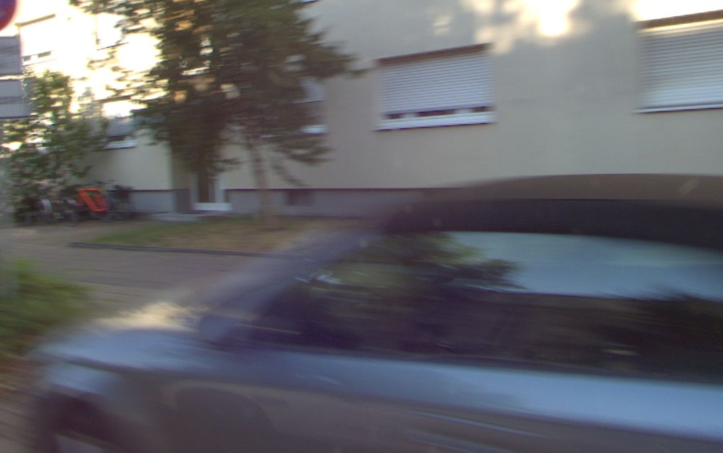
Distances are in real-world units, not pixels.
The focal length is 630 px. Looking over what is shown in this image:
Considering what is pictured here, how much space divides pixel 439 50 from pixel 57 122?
13382mm

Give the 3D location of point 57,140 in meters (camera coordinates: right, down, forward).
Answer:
(-8.13, -2.20, 16.62)

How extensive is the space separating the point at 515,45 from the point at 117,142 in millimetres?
12048

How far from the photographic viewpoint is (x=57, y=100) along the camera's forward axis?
16244 millimetres

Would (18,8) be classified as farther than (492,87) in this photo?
No

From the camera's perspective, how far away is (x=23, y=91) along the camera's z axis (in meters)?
5.09

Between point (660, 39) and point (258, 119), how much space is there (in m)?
6.58

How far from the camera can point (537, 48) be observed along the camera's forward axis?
10.8 meters

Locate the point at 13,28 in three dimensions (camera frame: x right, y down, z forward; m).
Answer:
(-2.90, -1.59, 5.11)

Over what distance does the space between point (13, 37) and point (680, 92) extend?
30.2ft

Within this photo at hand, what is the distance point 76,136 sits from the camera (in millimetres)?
17269

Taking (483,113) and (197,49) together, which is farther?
(483,113)

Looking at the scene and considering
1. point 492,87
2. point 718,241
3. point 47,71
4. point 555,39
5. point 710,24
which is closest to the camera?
point 718,241

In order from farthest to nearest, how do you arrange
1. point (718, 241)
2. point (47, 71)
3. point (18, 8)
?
point (47, 71)
point (18, 8)
point (718, 241)

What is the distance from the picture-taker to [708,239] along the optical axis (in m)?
1.53

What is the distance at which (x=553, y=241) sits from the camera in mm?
1791

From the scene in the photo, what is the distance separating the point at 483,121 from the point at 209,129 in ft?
16.0

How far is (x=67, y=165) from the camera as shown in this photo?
1763 cm

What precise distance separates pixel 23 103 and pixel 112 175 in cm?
1351

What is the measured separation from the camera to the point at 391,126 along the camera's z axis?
12.9m

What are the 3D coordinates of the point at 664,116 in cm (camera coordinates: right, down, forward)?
(469, -165, 990)

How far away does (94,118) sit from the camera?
18173mm

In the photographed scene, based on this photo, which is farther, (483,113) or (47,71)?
(47,71)
